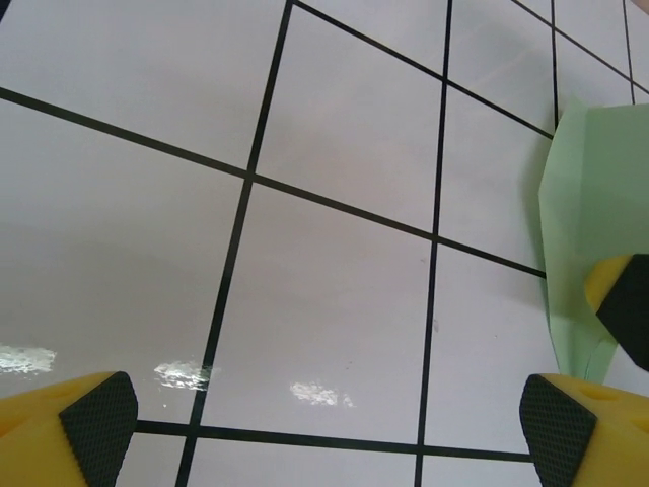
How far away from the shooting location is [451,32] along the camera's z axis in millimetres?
250

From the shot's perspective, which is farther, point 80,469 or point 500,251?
point 500,251

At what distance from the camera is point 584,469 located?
7.3cm

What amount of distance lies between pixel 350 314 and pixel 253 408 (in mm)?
56

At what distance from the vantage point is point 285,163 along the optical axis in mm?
178

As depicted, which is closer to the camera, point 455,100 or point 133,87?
point 133,87

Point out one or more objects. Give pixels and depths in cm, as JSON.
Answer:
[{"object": "paper plane", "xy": [598, 171], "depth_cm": 27.3}]

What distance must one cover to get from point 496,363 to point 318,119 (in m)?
0.153

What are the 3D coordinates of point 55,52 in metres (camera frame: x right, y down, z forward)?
(-0.099, -0.072, 0.147)

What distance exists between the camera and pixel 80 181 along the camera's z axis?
141mm

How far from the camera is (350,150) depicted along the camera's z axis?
0.641 feet

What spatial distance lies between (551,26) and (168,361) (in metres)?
0.350

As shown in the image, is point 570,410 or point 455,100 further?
point 455,100

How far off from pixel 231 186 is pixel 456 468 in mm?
162

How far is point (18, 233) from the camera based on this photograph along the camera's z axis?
0.426ft

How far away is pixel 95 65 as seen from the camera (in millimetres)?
152

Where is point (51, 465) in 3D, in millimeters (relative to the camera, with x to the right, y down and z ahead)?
(-46, 37, 68)

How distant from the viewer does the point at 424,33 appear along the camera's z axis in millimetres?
238
